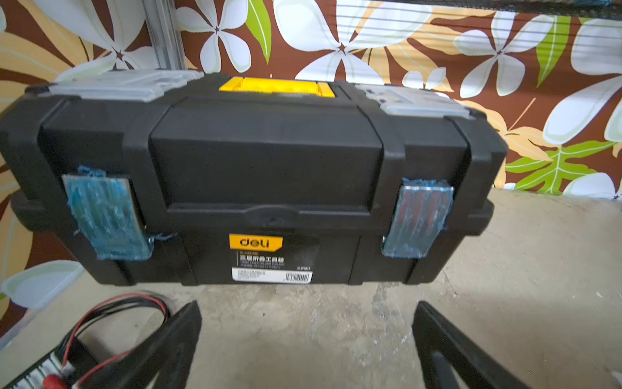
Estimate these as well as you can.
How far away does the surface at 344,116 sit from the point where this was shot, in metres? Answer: 0.171 metres, roughly.
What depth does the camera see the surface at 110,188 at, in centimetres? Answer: Its depth is about 15.4 centimetres.
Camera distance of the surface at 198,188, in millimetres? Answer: That's 170 millimetres.
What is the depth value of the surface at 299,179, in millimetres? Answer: Somewhere near 171 millimetres.
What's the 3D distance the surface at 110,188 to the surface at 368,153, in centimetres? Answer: Straight line: 18.7 centimetres.
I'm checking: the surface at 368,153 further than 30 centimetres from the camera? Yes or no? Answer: No
